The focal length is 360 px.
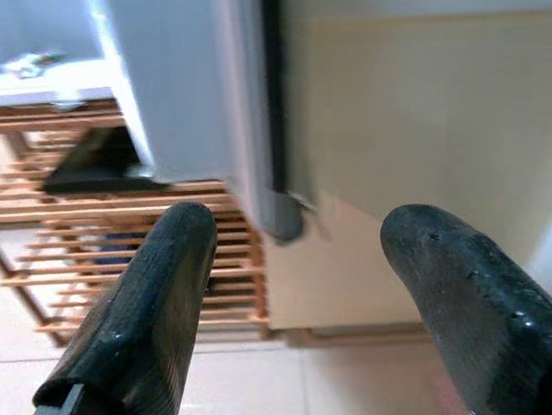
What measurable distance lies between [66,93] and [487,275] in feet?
2.235

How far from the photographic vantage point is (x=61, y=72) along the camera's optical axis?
63.1 cm

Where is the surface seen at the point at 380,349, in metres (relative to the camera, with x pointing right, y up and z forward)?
(0.258, -0.347, 0.882)

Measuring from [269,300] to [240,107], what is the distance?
609 mm

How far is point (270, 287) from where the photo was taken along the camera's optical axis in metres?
0.746

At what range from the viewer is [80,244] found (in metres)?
0.871

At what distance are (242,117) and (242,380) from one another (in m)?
0.768

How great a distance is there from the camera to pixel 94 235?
0.866 meters

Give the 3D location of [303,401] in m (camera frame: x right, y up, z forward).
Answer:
(0.063, -0.433, 0.806)

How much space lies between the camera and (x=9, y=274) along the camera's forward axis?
835mm

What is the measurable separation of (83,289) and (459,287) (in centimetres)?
106.7

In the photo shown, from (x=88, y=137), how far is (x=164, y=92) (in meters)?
0.715

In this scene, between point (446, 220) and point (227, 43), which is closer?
point (446, 220)

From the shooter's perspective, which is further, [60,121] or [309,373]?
[309,373]

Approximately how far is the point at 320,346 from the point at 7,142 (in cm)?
88.5

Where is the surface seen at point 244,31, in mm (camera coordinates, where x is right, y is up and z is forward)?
(-17, 95, 194)

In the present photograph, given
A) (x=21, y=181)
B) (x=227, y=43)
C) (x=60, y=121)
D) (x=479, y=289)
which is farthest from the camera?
(x=21, y=181)

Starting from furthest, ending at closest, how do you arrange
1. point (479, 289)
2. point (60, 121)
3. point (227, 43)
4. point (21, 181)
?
point (21, 181) → point (60, 121) → point (227, 43) → point (479, 289)

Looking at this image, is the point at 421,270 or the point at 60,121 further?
the point at 60,121

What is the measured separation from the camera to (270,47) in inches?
7.96

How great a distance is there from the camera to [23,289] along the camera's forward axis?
0.880 metres

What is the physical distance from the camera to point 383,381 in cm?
83.2

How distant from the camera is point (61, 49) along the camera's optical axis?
2.335ft
